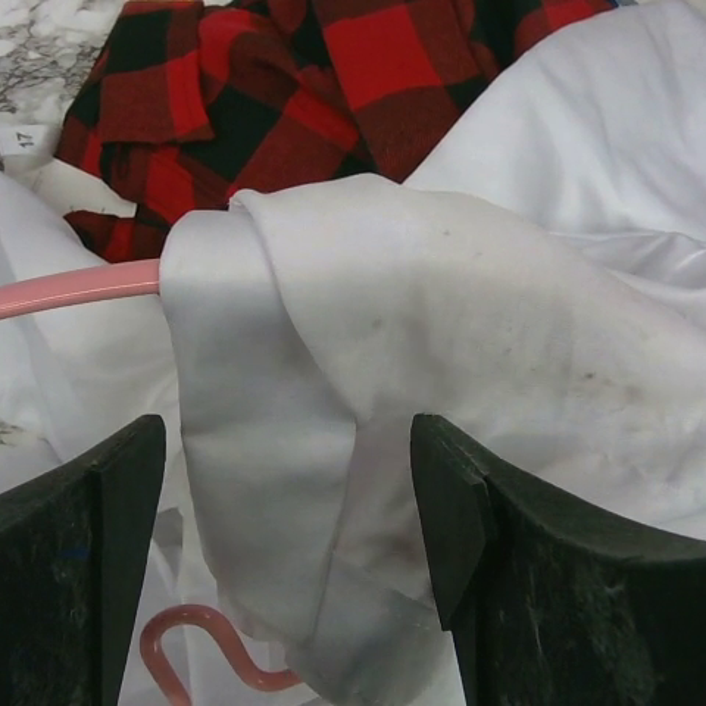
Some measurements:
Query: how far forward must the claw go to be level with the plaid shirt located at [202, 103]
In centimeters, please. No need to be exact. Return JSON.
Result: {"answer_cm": 16}
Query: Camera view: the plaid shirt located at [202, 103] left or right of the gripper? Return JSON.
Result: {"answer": "left"}
